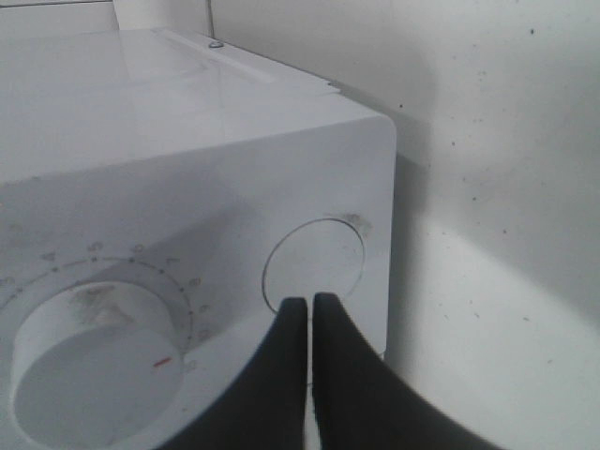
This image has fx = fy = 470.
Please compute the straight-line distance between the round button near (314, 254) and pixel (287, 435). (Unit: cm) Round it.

8 cm

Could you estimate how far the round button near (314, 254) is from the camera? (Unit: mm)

140 mm

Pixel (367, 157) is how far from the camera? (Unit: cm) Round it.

14 cm

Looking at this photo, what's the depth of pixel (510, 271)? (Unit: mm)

131 mm

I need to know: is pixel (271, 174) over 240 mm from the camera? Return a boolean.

false

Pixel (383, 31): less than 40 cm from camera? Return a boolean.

true

